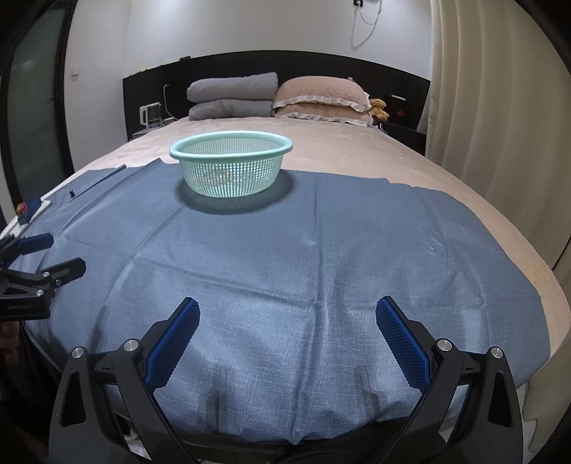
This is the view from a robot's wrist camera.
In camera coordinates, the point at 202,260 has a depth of 217 millimetres.
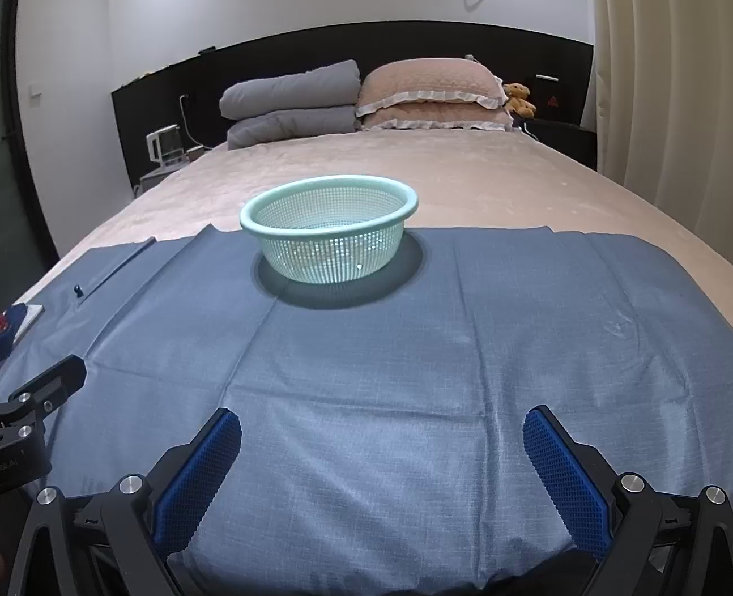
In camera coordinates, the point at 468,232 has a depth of 463 millimetres.
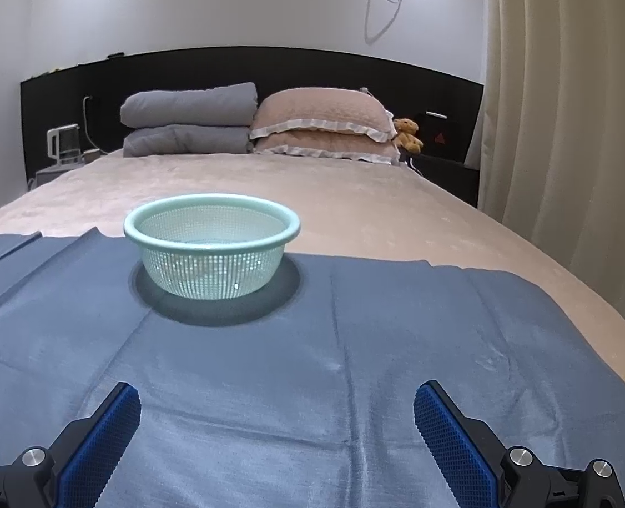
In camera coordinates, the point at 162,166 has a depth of 1117 millimetres.
